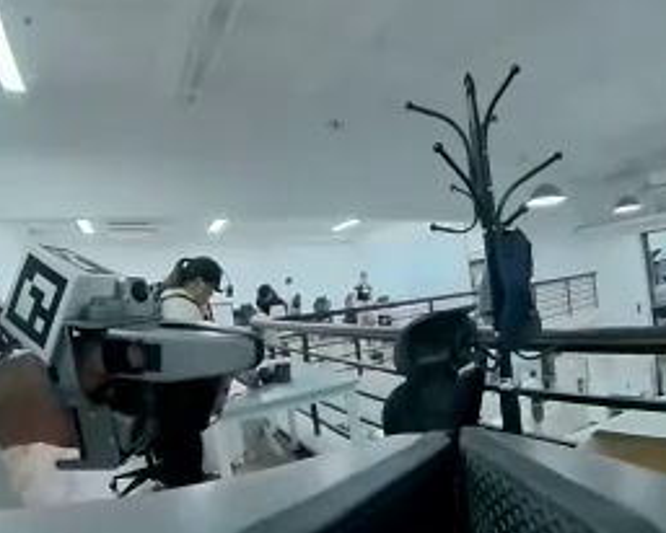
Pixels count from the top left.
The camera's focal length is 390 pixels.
[request] Based on this photo, what's the distance between the spot at pixel 405,97 and the spot at pixel 457,19? [feet]
[reply] 4.5 ft
[request] The spot at pixel 358,122 and the spot at pixel 107,78: which is further from the camera?
[reply] The spot at pixel 358,122
[request] The spot at pixel 649,353 — depth? [feet]
[reply] 2.8 ft
[request] Verify: the spot at pixel 97,203 has smaller depth from the camera than the spot at pixel 457,19.
[reply] No
[request] Quick one: depth of the spot at pixel 436,65? [feet]
[reply] 12.2 ft
[request] does the spot at pixel 405,97 sit further than 8 ft away from the lens
[reply] Yes
